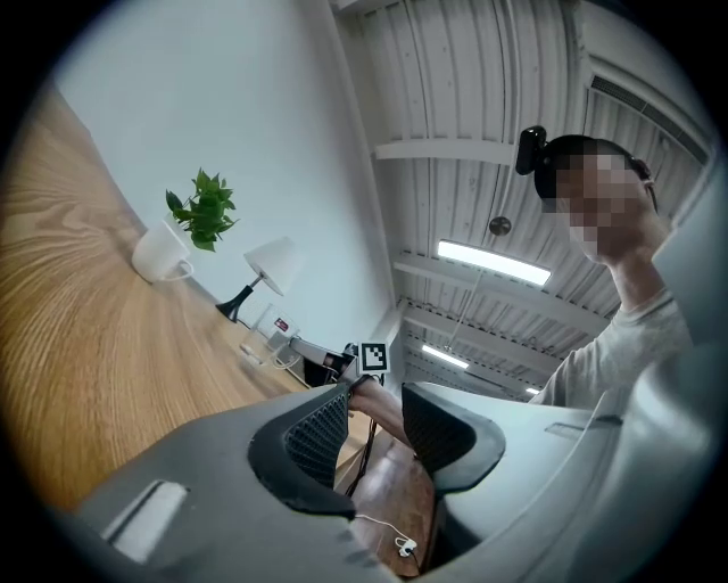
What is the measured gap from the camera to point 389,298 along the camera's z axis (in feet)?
10.893

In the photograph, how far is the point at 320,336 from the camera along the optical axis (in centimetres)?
199.0

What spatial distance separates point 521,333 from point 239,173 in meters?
4.267

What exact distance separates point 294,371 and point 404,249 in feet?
8.757

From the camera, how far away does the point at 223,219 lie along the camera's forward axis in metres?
0.382

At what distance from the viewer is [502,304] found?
92.10 inches

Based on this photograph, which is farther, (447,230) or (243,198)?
(447,230)

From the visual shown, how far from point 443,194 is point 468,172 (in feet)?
1.278

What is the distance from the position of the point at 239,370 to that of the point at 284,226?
50.95 inches

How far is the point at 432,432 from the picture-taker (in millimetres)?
71

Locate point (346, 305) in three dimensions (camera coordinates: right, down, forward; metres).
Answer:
(-0.273, 0.169, 2.253)

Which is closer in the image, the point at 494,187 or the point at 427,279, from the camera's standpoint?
the point at 494,187

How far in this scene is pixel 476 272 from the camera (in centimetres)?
223.1

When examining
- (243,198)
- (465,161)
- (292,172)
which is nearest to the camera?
(243,198)

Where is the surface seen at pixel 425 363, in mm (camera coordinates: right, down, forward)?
(1624, 1954, 4405)

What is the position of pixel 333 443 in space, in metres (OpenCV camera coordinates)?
(-0.019, 0.089, 0.081)

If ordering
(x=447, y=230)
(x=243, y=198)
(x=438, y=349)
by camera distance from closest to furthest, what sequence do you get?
(x=243, y=198) < (x=447, y=230) < (x=438, y=349)

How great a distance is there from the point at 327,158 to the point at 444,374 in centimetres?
523.1

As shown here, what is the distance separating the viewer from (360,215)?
1.937 metres

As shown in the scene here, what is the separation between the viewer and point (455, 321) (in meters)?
3.301

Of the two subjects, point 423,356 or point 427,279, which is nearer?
point 427,279

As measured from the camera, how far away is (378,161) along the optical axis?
5.536ft

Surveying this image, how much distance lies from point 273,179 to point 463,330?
3.783 m
